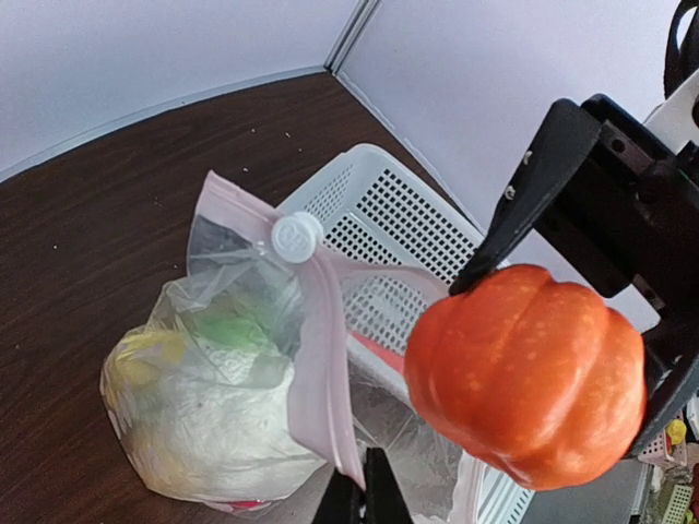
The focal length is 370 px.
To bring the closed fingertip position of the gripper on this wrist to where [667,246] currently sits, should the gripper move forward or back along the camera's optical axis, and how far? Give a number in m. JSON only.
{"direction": "forward", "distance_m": 0.018}

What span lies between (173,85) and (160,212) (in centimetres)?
23.3

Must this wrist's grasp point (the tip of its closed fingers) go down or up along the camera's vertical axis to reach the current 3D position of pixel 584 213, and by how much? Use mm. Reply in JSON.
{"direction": "up", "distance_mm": 79}

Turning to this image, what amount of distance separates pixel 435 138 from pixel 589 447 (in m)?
0.705

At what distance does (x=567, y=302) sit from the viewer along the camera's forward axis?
91 mm

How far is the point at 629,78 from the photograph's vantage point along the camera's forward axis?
0.421 m

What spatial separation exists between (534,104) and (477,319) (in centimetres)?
60.9

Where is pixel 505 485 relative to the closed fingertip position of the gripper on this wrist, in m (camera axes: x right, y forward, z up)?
(0.216, 0.363, -0.262)

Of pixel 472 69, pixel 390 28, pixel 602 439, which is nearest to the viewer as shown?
pixel 602 439

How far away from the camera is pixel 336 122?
63.5 cm

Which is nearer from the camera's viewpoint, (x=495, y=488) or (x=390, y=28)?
(x=495, y=488)

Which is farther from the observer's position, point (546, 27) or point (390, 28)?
point (390, 28)

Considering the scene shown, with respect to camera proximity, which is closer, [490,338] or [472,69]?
[490,338]

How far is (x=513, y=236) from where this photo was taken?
10.2 cm

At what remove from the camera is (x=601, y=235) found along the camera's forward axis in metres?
0.137

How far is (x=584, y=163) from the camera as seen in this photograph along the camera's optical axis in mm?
128

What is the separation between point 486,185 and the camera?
2.233 feet

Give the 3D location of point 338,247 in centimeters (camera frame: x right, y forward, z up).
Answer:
(-2.9, 50.7, 3.6)

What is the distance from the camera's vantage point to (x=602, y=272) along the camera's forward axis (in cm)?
14.2

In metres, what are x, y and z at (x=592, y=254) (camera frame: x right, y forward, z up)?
(0.104, 0.142, 0.008)

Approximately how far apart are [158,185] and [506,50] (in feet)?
1.953

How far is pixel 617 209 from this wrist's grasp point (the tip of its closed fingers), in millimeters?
137

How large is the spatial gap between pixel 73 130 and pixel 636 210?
60.7cm

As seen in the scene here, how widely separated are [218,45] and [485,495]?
2.579ft

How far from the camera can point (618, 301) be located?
62.4 cm

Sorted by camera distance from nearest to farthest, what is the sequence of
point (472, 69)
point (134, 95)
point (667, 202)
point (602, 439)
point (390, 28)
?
point (602, 439), point (667, 202), point (134, 95), point (472, 69), point (390, 28)

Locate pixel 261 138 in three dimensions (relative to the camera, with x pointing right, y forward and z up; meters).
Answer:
(-0.153, 0.535, 0.212)
